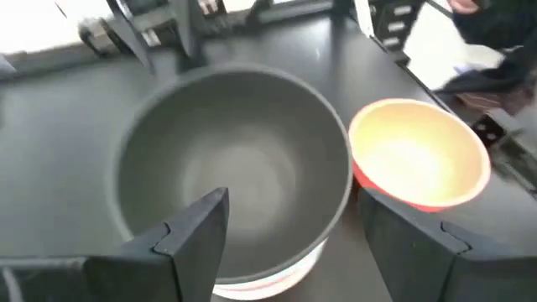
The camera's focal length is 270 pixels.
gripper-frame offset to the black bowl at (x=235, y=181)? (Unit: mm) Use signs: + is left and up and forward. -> [38, -39, 97]
